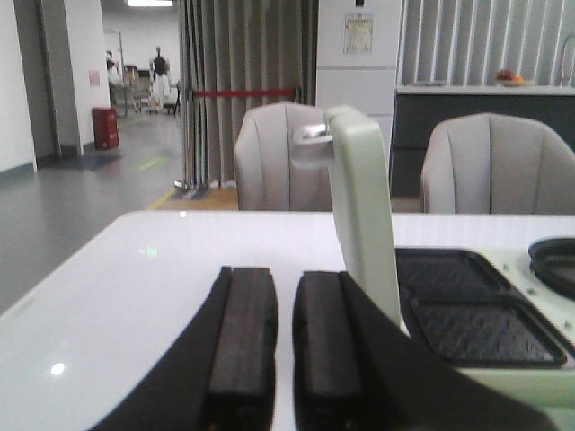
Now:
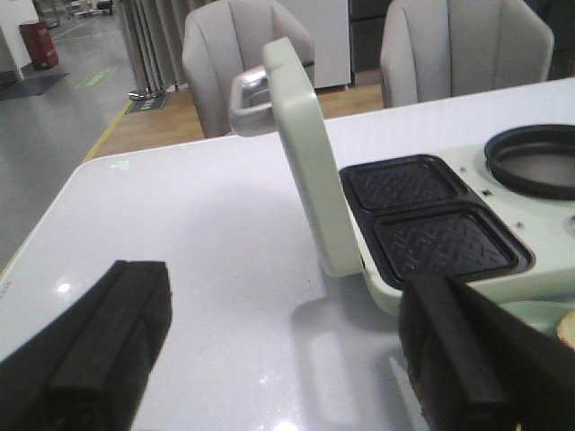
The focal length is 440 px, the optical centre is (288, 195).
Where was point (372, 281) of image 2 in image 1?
hidden
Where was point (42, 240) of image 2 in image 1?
[72, 273]
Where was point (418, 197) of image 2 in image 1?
[458, 285]
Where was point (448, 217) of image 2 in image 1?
[490, 308]
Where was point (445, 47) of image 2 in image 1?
[485, 175]
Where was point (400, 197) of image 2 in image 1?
[439, 282]
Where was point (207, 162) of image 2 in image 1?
[244, 232]
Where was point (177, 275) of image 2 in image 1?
hidden
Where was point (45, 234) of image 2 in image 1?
[76, 269]
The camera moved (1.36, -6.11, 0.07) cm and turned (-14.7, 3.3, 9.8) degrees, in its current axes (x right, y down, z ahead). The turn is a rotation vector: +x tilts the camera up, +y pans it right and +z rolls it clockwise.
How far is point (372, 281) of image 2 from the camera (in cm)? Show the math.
Match in image 1: hidden, so can't triangulate
Depth ≈ 39.3 cm
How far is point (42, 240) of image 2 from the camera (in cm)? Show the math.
Match in image 1: (72, 273)
Lens distortion: small
With the camera's turn undone = (72, 273) rotated by (14.7, -3.3, -9.8) degrees = (52, 198)
Shift in y = 198 − 240 = -42 px
Pixels from centre = 198 − 195 = 3 px
Depth = (focal length × move down − pixels from centre × move ahead) ÷ shift = (440 × (-6.11) − 3 × 0.07) ÷ (-42) = (-2688.4 − 0.21) ÷ (-42) = -2688.61 ÷ (-42) = 64.0 cm
